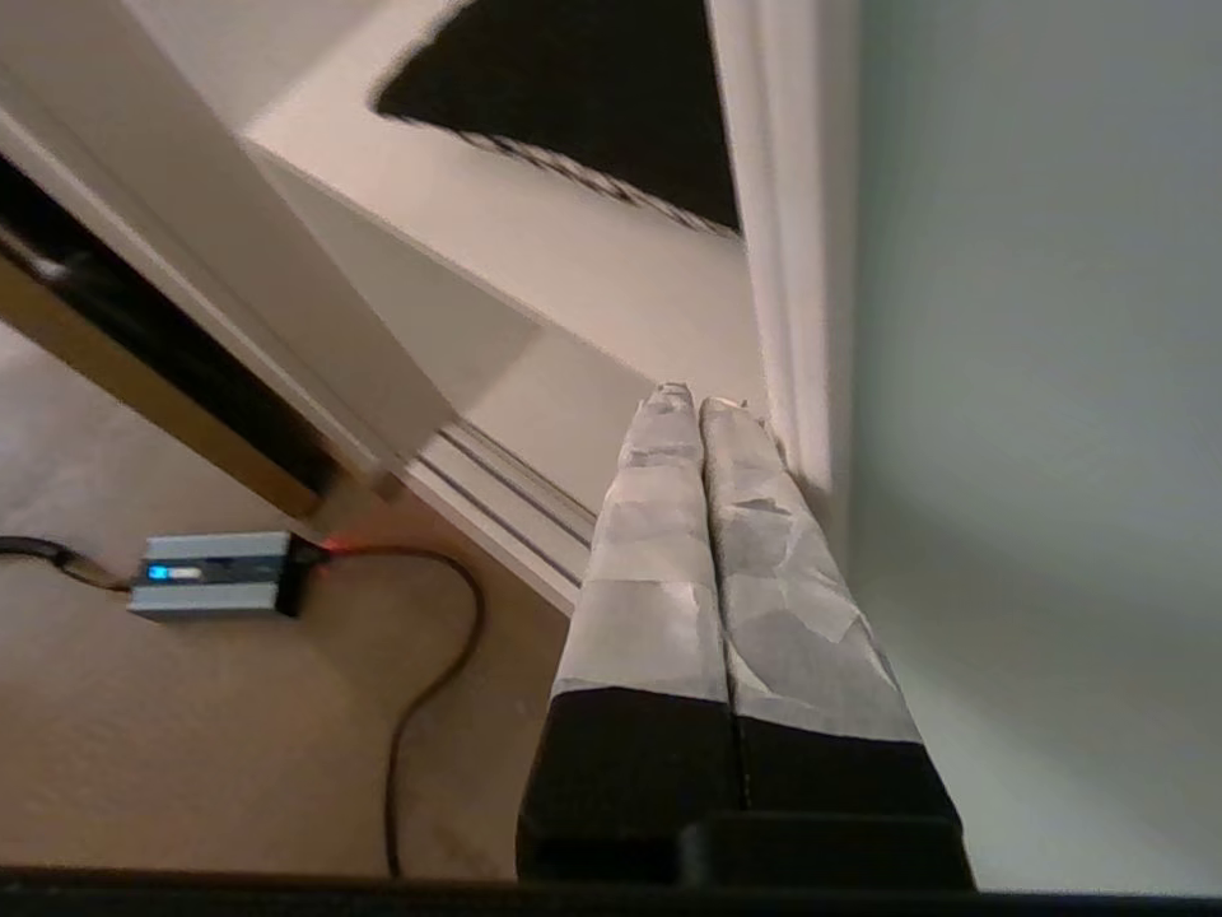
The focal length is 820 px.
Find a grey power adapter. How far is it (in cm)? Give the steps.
Pixel: (233, 575)
Opposite edges: (134, 579), (306, 573)
Apparent span = sqrt((306 - 134)^2 + (579 - 573)^2) = 172 px
Physical span ≈ 22.8 cm
Distance = focal length * physical span / apparent span = 820 * 22.8 / 172 = 108.7 cm
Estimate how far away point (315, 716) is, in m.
0.983
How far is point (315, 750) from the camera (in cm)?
96.4
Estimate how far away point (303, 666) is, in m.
1.015
